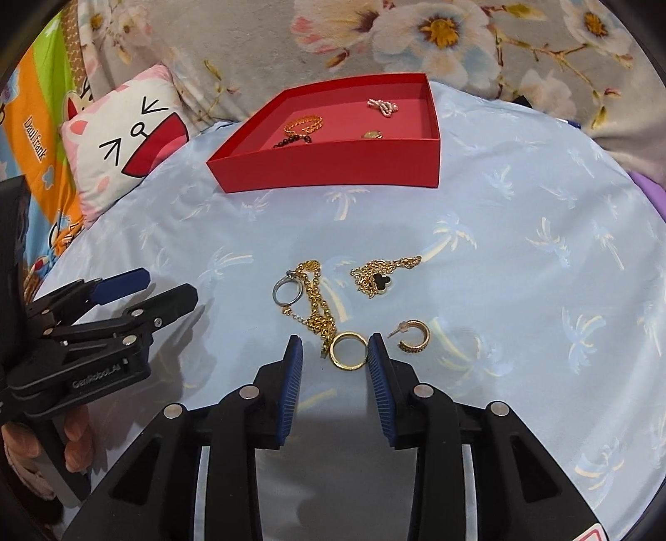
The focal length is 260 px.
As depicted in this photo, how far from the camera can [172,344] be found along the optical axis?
0.150 m

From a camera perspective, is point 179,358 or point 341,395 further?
point 179,358

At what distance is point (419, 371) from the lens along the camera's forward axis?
4.55 inches

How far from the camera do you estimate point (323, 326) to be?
0.142 meters

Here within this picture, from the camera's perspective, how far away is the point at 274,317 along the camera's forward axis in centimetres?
15.2

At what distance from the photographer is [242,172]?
244mm

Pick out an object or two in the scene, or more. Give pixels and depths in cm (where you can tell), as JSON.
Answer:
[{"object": "gold chain", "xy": [316, 308]}, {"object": "silver ring", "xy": [287, 290]}, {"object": "gold ring", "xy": [349, 351]}, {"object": "black-clover necklace", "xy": [379, 283]}, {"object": "red tray", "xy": [333, 171], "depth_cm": 22.1}]

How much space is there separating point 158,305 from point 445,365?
0.508ft

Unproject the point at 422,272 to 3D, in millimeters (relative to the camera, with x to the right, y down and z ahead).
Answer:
(54, -4, 153)

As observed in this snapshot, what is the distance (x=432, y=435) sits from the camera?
0.057 m

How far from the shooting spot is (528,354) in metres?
0.105

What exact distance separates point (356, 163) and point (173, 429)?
220 millimetres

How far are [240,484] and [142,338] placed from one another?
87 mm

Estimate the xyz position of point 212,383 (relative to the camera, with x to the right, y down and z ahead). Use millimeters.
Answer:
(-71, 60, 128)

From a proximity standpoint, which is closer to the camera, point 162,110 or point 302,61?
point 302,61

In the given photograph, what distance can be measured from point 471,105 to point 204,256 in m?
0.424

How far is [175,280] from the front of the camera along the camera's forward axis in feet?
0.633

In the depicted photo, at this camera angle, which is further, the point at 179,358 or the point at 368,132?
the point at 368,132
